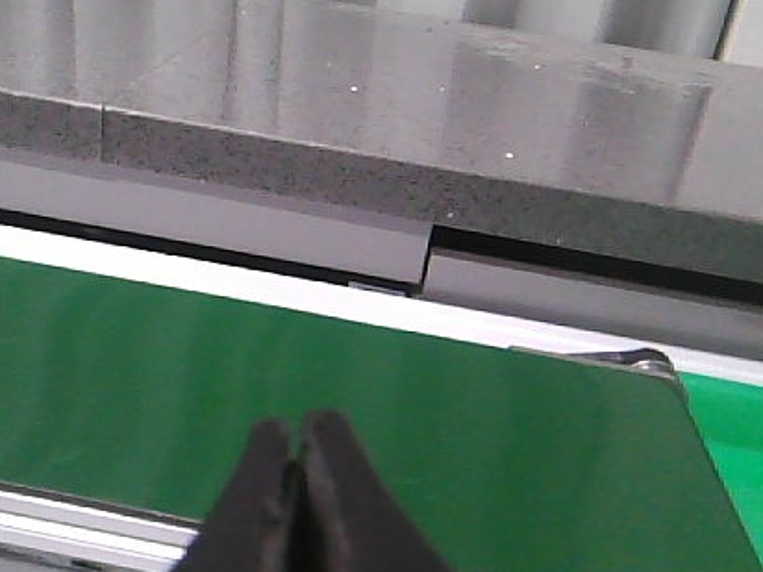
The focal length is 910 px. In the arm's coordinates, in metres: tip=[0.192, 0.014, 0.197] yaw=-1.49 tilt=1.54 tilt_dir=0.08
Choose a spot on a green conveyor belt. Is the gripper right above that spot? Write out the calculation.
Green conveyor belt: pixel (12, 371)
Where the gripper would land: below the picture
Gap right in the picture ≈ -0.101 m
Gap up in the picture ≈ 0.206 m
Picture right, in the arm's axes = (cos(yaw), sin(yaw)) = (cos(-1.49), sin(-1.49)) = (0.081, -0.997)
Picture up, in the arm's axes = (-sin(yaw), cos(yaw)) = (0.997, 0.081)
Move = gap right × picture right + gap up × picture up = -0.101 × (0.081, -0.997) + 0.206 × (0.997, 0.081) = (0.197, 0.117) m
Goal = tip + move = (0.192, 0.014) + (0.197, 0.117) = (0.389, 0.131) m
Distance to move = √(0.197² + 0.117²) = 0.229 m
Lined up (within 0.02 m)? 0.229 ≥ 0.02, so no
